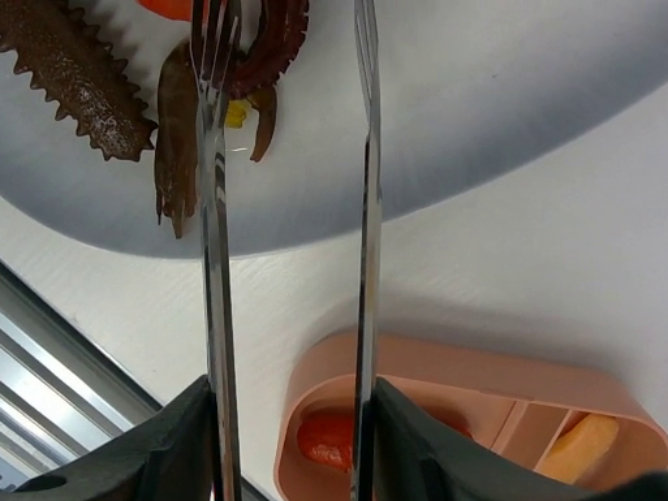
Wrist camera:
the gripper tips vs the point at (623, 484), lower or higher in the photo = higher
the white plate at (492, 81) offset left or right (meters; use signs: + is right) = 0.076
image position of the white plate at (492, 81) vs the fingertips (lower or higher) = higher
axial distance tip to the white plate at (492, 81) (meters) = 0.110
